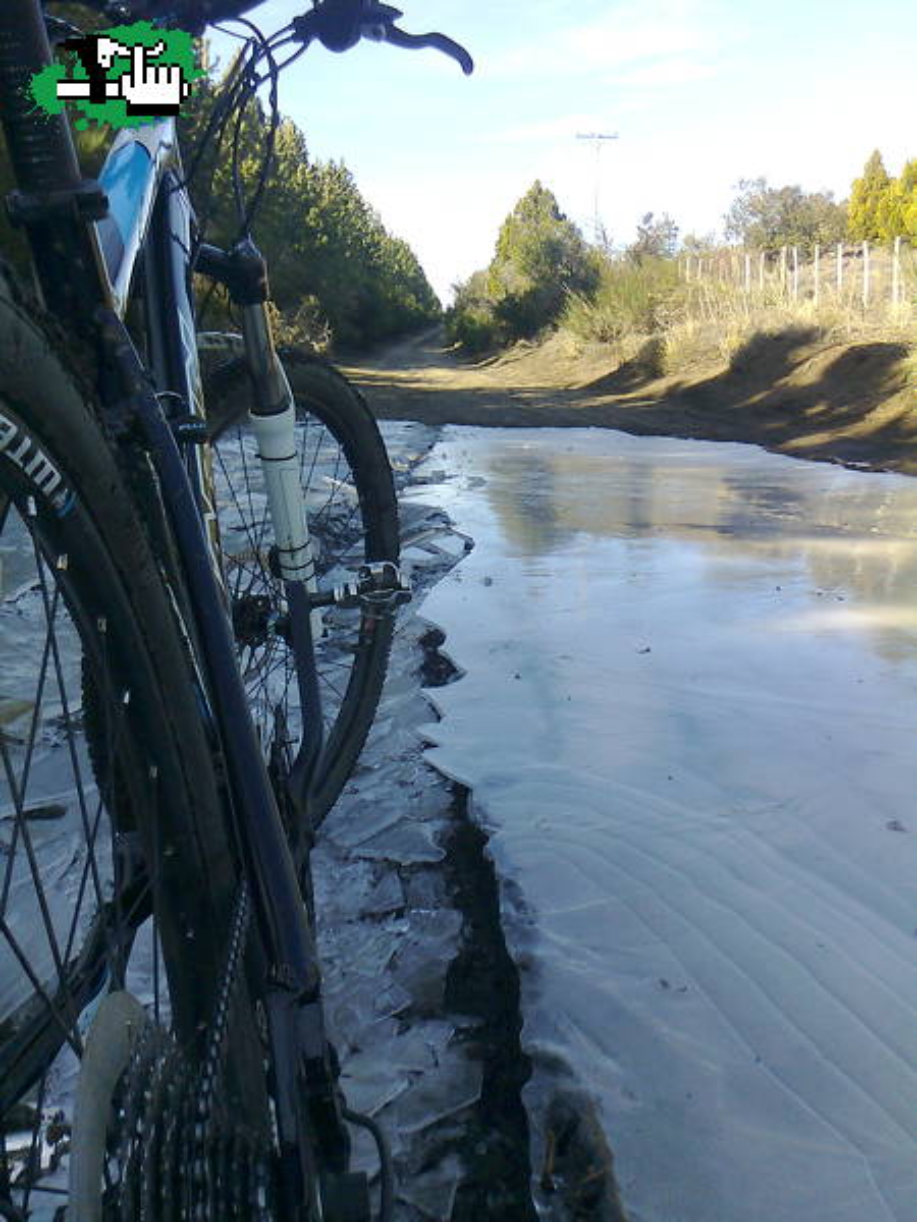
<question>At what distance from the camera does the suspension fork at (x=278, y=481) appear? Report lengths in metres.</question>
<answer>1.52 m</answer>
<question>Work out how far the brake lever at (x=424, y=41) is from the camera's viewpoint. Report lengths in metres.</question>
<answer>1.44 m</answer>
